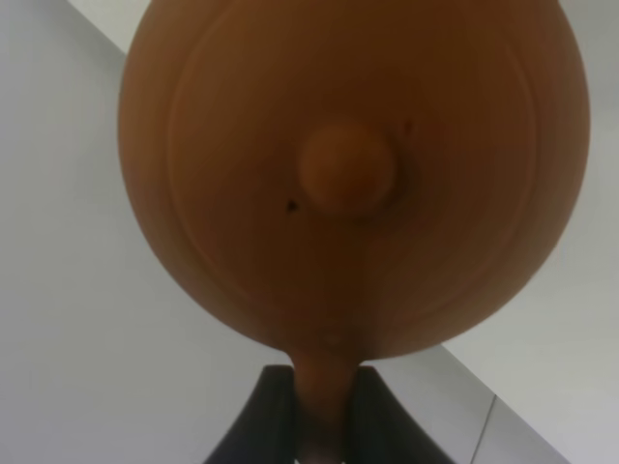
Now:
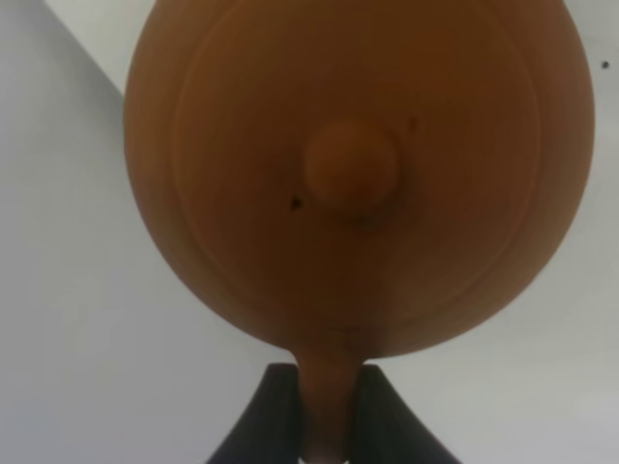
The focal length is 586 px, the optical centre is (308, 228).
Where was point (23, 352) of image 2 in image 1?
[171, 420]
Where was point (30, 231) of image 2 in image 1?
[163, 304]
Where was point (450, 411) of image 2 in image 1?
out of view
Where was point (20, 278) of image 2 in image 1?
[160, 350]
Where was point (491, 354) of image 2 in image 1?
out of view
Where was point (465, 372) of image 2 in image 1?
out of view
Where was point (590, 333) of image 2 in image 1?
out of view
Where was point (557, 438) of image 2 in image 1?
out of view
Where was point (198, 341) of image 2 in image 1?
hidden
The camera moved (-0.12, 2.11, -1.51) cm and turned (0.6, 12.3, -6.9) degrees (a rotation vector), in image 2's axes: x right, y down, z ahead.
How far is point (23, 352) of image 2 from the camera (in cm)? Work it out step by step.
Same point in image 1: (171, 420)
Lens distortion: small
With the camera's turn undone = (171, 420) rotated by (-0.6, -12.3, 6.9) degrees = (3, 416)
Parallax in y = 416 - 352 = 64 px
Pixels from centre = 416 - 228 = 188 px
Depth = (focal length * move down - pixels from centre * move ahead) / parallax = (586 * 2.11 - 188 * (-1.51)) / 64 = (1236.46 - (-283.88)) / 64 = 1520.34 / 64 = 23.8 cm
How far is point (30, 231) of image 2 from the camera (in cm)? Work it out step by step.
Same point in image 1: (163, 304)
Lens distortion: small
With the camera's turn undone = (163, 304) rotated by (-0.6, -12.3, 6.9) degrees = (10, 289)
Parallax in y = 289 - 231 = 58 px
Pixels from centre = 289 - 228 = 61 px
Depth = (focal length * move down - pixels from centre * move ahead) / parallax = (586 * 2.11 - 61 * (-1.51)) / 58 = (1236.46 - (-92.11)) / 58 = 1328.57 / 58 = 22.9 cm
